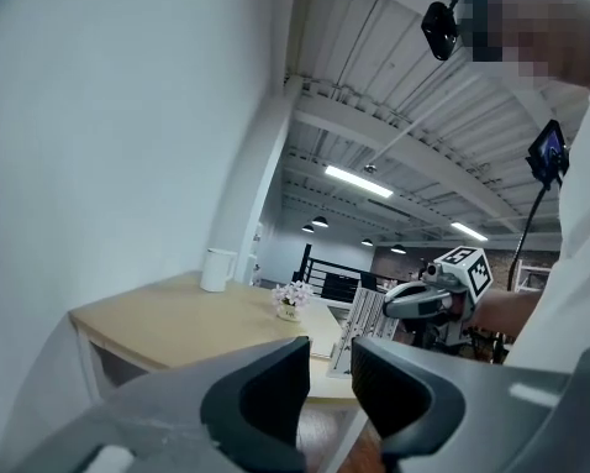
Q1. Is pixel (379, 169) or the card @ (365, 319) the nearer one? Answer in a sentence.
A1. Of the two, pixel (379, 169) and the card @ (365, 319), the one nearest the camera is the card @ (365, 319).

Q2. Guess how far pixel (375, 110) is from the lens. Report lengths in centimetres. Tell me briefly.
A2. In camera coordinates, pixel (375, 110) has a depth of 192.0 centimetres.

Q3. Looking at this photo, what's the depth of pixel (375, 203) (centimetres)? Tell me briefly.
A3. From the lens, pixel (375, 203) is about 393.4 centimetres away.

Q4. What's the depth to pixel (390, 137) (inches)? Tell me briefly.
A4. Measured from the camera, pixel (390, 137) is 78.9 inches away.

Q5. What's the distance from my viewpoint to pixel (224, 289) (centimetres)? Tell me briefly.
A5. From the lens, pixel (224, 289) is about 108.2 centimetres away.

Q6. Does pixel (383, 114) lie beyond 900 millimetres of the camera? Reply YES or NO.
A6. YES

